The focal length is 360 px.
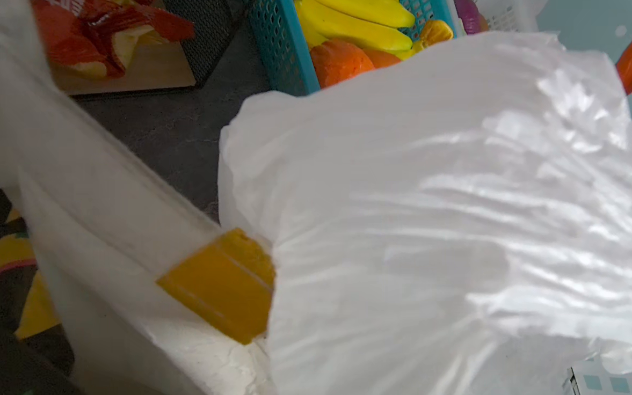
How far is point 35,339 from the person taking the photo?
6.36 inches

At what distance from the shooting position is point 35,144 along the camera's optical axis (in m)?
0.107

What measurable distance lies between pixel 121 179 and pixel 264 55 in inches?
12.90

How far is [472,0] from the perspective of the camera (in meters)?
0.595

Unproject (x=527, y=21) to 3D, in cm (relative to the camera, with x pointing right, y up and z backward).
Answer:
(38.4, 30.1, -62.0)

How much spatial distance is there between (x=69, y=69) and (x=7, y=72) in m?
0.159

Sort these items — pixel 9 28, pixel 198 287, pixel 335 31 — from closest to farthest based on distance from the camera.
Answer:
pixel 9 28
pixel 198 287
pixel 335 31

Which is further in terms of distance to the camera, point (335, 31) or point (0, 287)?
point (335, 31)

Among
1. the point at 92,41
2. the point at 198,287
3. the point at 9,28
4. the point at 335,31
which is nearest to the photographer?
the point at 9,28

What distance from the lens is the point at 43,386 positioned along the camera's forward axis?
5.23 inches

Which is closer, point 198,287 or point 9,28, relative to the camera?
point 9,28

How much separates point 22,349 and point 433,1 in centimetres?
51.0

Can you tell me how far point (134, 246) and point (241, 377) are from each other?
0.077 meters

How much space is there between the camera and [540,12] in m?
0.607

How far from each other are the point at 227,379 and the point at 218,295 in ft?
0.187

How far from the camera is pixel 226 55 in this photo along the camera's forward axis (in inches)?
15.84

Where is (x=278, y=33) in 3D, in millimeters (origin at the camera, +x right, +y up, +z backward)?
(-30, 139, -359)

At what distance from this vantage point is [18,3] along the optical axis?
93 mm

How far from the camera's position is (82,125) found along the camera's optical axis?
3.92 inches

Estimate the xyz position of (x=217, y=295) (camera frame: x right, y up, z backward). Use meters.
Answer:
(-0.032, -0.031, -0.128)

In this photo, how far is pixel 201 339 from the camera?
150mm

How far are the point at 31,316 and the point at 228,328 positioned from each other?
0.083m

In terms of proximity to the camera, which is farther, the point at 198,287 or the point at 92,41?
the point at 92,41
